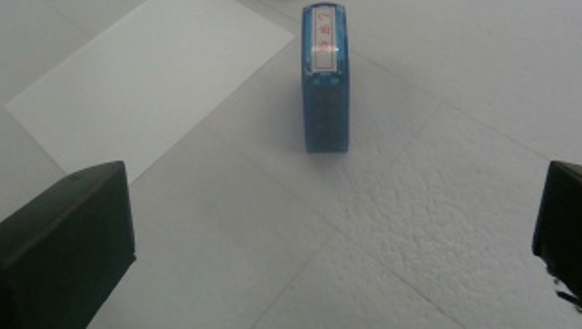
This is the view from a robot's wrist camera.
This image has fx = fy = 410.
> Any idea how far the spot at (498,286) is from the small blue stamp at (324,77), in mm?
Around 113 mm.
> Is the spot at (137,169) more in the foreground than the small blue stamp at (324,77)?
No.
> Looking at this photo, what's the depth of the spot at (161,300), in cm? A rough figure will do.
Around 18 cm.
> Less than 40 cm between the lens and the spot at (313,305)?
Yes.
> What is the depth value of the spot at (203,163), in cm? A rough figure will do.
Around 21 cm.
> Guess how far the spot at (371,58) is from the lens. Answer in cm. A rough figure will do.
Around 23 cm.
